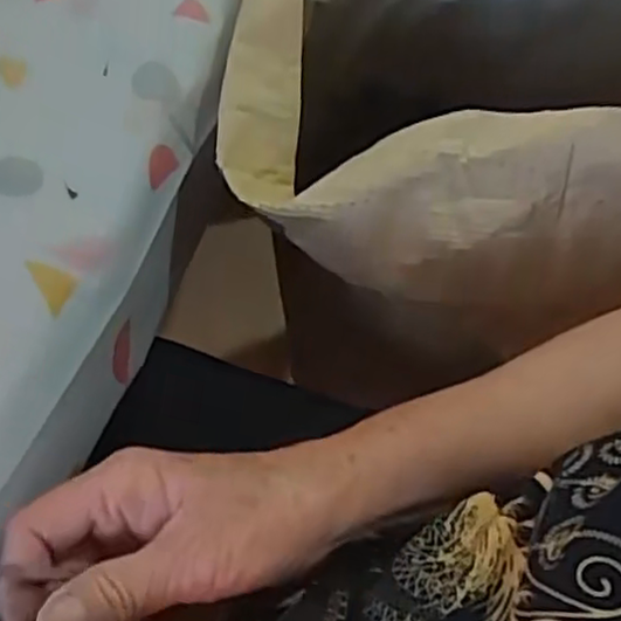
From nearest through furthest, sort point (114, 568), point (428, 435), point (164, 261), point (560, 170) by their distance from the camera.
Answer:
point (114, 568) → point (428, 435) → point (560, 170) → point (164, 261)

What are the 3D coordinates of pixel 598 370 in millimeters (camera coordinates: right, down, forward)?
(115, 25, 347)

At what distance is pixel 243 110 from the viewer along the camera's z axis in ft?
1.63

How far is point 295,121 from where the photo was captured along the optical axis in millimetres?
508

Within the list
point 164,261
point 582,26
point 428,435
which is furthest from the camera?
point 582,26

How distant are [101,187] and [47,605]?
0.26m

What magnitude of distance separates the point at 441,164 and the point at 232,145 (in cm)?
12.6

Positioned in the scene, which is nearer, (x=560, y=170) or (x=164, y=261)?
(x=560, y=170)

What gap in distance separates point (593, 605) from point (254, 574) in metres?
0.11

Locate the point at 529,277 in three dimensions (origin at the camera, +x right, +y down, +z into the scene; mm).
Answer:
(115, -16, 456)

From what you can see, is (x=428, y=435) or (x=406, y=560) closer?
(x=406, y=560)

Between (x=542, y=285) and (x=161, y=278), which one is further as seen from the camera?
(x=161, y=278)

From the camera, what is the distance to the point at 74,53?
50.3cm

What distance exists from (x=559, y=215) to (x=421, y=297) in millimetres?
82

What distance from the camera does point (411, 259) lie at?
458 millimetres

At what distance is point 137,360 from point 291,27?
220mm

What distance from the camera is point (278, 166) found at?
509 millimetres

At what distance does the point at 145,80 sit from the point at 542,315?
266mm

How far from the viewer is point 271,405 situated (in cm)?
47.7

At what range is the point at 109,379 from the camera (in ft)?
1.47

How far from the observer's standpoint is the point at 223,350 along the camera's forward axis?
41.93 inches

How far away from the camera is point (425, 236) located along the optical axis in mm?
451

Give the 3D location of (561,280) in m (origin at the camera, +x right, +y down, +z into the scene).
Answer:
(0.132, -0.015, 0.455)
